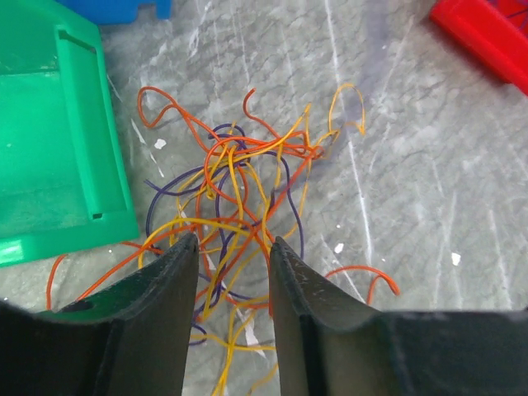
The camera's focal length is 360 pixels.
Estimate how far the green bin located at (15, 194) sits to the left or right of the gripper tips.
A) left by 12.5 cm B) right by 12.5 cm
A
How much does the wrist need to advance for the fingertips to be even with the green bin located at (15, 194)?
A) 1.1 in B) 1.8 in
B
